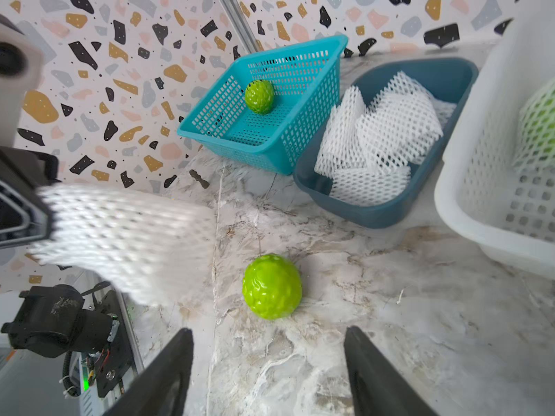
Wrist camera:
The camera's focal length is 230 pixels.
Question: How far left/right must the TCP travel to sit in line with the dark blue tub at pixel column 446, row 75? Answer in centimetres. A rough figure will do.
Answer: right: 23

Question: What's the straight-line gap from fingertip to the smooth green fruit at pixel column 272, row 283? Answer in centimetres. A rough figure will do. Number only.
Answer: 17

Question: How should the TCP move vertically in its camera image, up or down, to point straight at the dark blue tub?
Answer: up

Question: How deep is the dark blue tub relative to the fingertips, in the gripper's pointing direction? Answer in centimetres. A rough figure will do. Number only.
Answer: 29

